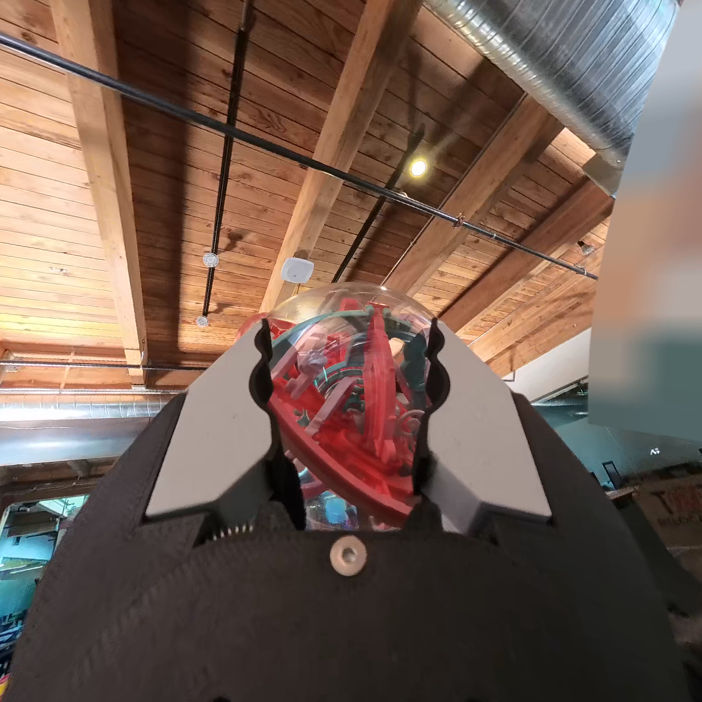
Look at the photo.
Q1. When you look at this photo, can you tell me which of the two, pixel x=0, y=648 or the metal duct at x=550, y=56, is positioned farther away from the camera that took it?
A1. It's pixel x=0, y=648.

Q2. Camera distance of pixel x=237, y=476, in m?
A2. Somewhere near 0.065 metres.

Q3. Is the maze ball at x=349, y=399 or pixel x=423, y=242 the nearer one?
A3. The maze ball at x=349, y=399 is closer.

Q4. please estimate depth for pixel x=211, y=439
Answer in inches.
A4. Depth: 2.9 inches.

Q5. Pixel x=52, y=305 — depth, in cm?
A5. Around 276.5 centimetres.

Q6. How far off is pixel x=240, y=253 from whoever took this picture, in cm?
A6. Roughly 270.2 centimetres from the viewpoint.

